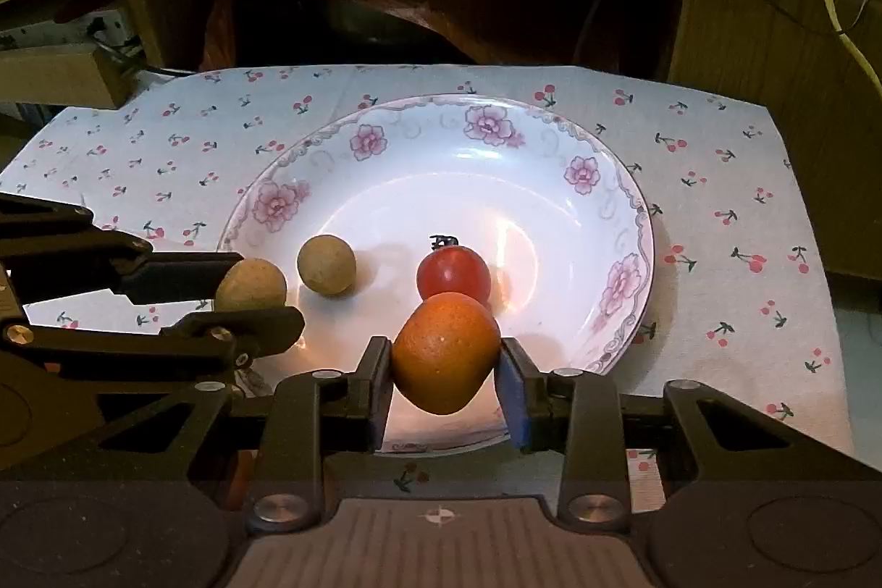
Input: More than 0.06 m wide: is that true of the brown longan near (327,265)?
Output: no
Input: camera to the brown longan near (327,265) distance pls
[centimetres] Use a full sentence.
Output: The distance from the camera to the brown longan near (327,265) is 21.8 cm.
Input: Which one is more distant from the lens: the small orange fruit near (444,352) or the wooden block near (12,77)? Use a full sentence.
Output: In terms of distance to the camera, between the small orange fruit near (444,352) and the wooden block near (12,77) the larger belongs to the wooden block.
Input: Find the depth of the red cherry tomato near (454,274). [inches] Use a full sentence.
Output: The camera sees the red cherry tomato near (454,274) at a depth of 7.9 in.
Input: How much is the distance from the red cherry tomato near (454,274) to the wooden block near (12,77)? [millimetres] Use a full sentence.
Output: Measured in 3D, the distance from the red cherry tomato near (454,274) to the wooden block near (12,77) is 505 mm.
